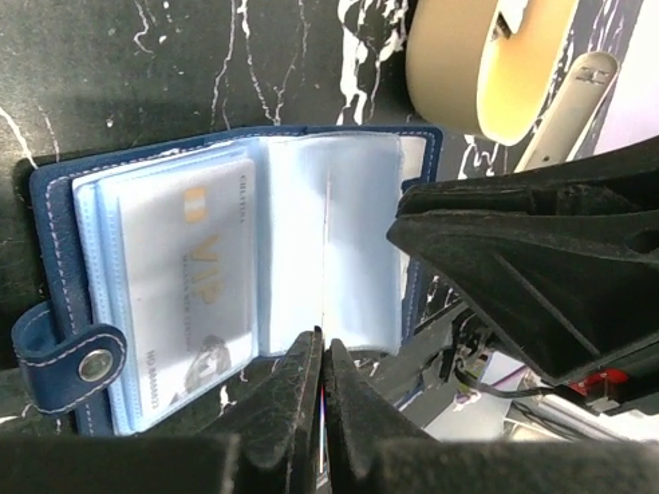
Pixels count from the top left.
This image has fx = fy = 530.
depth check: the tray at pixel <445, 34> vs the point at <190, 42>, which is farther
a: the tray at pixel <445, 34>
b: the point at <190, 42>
a: the tray at pixel <445, 34>

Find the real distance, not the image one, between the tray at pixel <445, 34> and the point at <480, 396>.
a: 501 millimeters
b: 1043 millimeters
a: 501 millimeters

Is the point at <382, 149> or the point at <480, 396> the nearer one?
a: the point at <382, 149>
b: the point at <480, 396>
a: the point at <382, 149>

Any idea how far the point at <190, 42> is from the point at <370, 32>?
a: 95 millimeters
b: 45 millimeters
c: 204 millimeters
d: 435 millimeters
a: 95 millimeters

